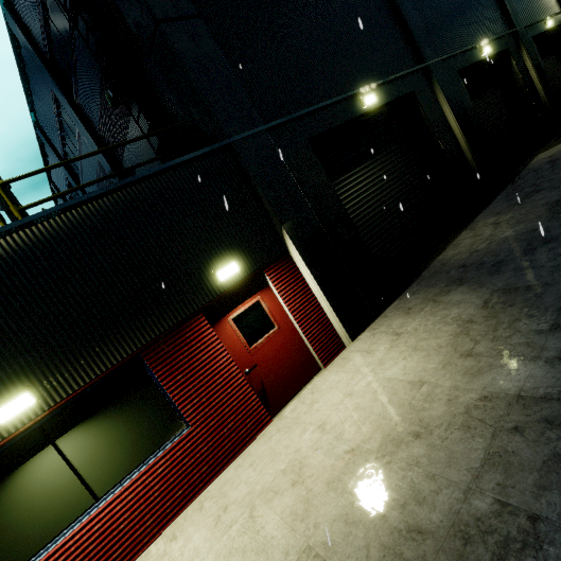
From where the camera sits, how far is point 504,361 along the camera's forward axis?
14.2 ft

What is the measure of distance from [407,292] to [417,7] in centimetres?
1009

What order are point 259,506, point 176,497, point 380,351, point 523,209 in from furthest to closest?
point 523,209
point 380,351
point 176,497
point 259,506

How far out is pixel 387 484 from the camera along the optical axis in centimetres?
372

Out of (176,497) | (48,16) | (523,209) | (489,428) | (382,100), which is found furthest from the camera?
(48,16)

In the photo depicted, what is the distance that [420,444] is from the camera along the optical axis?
3927 mm

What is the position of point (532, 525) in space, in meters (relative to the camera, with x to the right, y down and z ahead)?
(1.97, 1.90, 2.63)

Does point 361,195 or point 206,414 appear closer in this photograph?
point 206,414

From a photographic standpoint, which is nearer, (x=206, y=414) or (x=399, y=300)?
(x=206, y=414)

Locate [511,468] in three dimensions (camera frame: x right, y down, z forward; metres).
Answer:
(2.13, 1.72, 3.10)

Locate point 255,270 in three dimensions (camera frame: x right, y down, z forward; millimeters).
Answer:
(-496, -196, 6782)

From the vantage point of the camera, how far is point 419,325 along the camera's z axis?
252 inches

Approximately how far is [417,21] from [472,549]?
13.4 meters

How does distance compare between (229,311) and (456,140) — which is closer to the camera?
(229,311)

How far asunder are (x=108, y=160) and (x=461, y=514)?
14.7 meters

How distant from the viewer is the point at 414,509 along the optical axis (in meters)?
3.30

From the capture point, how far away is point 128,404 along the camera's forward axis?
554 centimetres

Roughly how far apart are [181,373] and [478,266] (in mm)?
6393

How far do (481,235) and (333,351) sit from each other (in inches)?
202

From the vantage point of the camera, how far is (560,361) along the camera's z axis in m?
3.82

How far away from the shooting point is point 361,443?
14.8 feet

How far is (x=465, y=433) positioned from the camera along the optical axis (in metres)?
3.72

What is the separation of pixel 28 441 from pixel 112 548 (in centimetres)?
196
